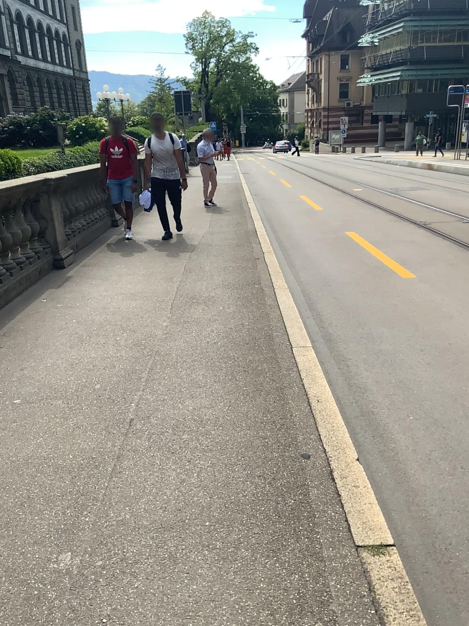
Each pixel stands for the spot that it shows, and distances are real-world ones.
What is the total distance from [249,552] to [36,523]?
0.85 m

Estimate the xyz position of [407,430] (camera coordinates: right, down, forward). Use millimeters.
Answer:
(947, 674, 2820)

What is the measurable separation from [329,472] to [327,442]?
0.23 metres

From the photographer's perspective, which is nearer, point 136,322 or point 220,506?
point 220,506

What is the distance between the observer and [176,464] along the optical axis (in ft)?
7.93

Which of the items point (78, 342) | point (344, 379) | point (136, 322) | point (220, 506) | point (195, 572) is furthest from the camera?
point (136, 322)

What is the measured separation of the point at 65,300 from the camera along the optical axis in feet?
15.8

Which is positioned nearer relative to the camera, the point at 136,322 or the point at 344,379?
the point at 344,379

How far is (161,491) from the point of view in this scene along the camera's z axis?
2.23 meters

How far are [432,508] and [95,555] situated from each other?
4.60 ft

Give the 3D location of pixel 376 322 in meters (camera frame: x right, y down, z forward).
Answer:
(1.21, 0.14, 4.41)

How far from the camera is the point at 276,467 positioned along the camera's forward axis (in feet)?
7.84

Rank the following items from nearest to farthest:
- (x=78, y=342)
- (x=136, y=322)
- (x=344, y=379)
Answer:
(x=344, y=379) → (x=78, y=342) → (x=136, y=322)

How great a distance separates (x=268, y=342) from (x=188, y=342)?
1.97 ft

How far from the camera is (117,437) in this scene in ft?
8.63

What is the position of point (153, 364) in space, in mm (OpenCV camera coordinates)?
(-533, 390, 3479)

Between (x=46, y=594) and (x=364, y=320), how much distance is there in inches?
132

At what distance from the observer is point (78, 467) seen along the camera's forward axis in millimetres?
2393

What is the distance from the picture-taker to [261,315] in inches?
176

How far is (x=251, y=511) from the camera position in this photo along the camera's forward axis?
211 cm

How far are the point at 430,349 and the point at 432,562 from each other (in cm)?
211

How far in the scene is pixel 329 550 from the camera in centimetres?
190
